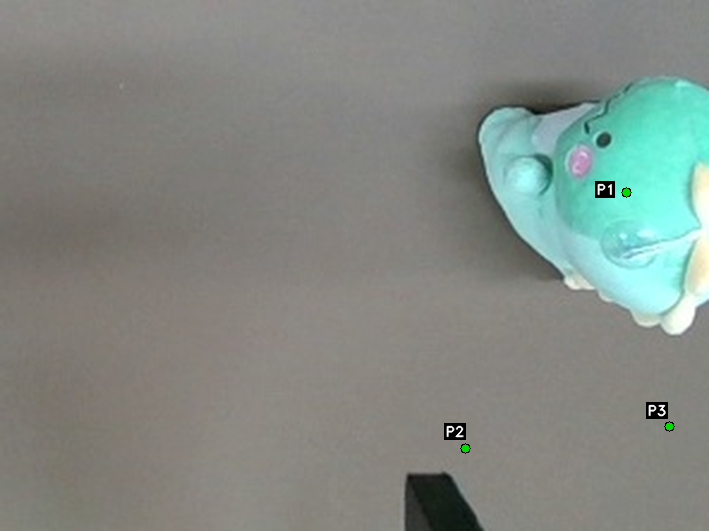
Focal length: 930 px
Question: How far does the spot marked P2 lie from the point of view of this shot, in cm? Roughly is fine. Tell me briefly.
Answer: Approximately 73 cm.

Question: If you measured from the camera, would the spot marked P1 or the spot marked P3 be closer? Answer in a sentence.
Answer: The spot marked P1 is the nearer one.

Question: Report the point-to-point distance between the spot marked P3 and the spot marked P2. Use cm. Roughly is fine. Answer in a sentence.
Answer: It comes to 15 cm.

